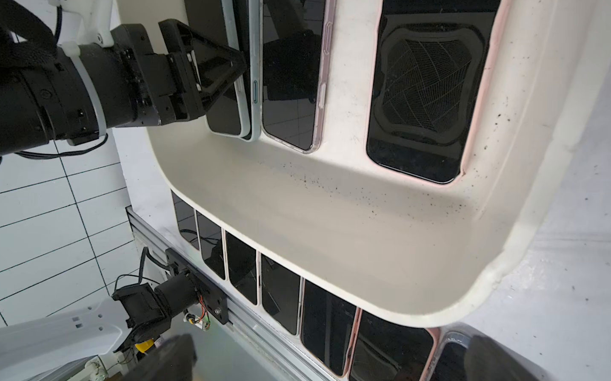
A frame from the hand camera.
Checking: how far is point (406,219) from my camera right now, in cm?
Around 22.7 centimetres
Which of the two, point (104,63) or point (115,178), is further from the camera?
Point (115,178)
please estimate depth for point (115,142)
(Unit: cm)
Around 67.0 centimetres
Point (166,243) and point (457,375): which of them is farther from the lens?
Point (166,243)
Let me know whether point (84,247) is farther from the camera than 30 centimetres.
Yes
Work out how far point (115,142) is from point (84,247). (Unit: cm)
Around 24.7 centimetres
